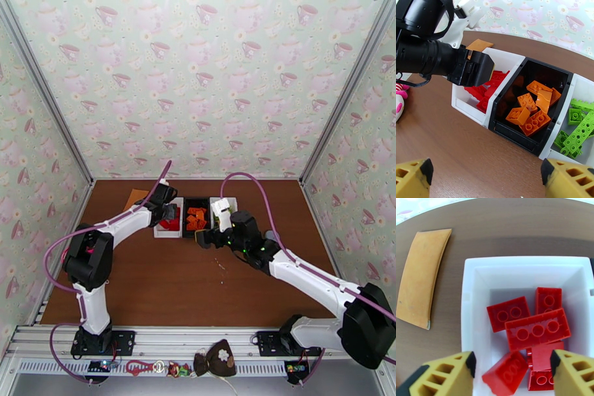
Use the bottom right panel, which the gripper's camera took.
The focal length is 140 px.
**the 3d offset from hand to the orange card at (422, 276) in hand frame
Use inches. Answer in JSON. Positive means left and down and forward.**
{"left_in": 5.5, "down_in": -0.9, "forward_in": 4.6}

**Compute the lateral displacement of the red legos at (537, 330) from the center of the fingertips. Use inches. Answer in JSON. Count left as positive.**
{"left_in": -1.0}

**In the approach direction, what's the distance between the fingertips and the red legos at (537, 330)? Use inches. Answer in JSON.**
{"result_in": 1.5}

